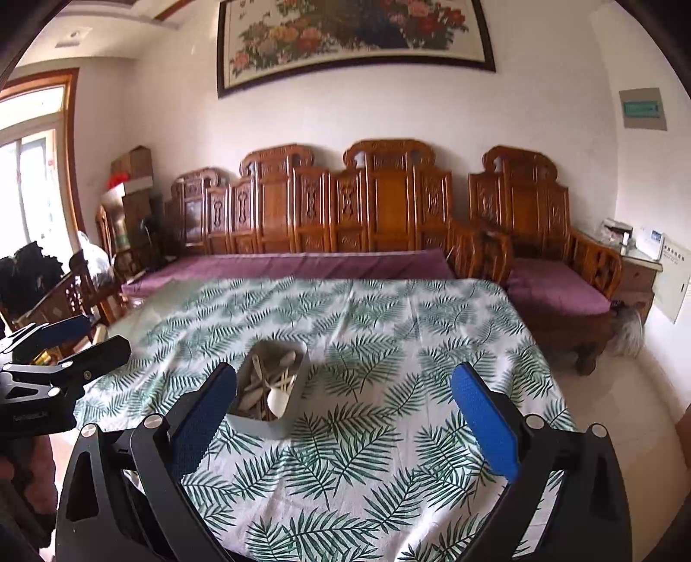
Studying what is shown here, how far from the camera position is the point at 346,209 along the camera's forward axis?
1.48 m

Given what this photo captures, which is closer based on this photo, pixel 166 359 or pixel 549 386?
pixel 549 386

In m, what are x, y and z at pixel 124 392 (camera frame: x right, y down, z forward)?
(-0.537, 0.245, 0.451)

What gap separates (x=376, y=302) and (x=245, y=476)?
0.57 m

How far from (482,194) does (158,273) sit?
2.12 m

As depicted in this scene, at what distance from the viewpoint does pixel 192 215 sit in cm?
172.3

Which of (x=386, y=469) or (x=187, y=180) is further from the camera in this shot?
(x=187, y=180)

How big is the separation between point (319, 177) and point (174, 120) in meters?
1.40

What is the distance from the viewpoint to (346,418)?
42.2 centimetres

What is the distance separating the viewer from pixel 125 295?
4.490ft

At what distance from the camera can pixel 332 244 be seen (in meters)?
1.54

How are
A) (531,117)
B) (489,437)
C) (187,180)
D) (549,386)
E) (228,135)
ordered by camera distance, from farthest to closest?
(187,180) > (228,135) > (531,117) > (549,386) > (489,437)

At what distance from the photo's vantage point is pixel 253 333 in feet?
2.19

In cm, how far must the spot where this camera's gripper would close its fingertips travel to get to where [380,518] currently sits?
29.6

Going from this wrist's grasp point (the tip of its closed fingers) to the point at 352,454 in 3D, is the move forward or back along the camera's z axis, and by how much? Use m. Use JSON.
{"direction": "forward", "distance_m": 0.227}

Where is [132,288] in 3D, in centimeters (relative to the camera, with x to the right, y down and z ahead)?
(-136.8, -2.6, 132.3)

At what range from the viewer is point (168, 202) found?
5.695 feet

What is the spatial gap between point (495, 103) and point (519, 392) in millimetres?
1562

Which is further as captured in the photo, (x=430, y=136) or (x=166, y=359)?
(x=430, y=136)

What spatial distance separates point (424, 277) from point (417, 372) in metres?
0.71

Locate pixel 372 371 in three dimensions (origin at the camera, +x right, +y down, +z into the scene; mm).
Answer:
(58, 161, 523)

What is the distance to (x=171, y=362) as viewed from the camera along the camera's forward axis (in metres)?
0.56

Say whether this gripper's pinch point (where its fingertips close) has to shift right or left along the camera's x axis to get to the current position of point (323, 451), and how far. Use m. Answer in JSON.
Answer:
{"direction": "left", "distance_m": 0.033}

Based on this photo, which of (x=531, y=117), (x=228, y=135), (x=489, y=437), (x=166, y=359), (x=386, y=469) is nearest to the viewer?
(x=489, y=437)

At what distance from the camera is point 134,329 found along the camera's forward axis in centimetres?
70.8

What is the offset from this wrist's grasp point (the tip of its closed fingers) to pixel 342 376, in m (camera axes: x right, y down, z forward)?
(-0.005, 0.133, 0.389)

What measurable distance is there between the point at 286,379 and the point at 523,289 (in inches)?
37.89
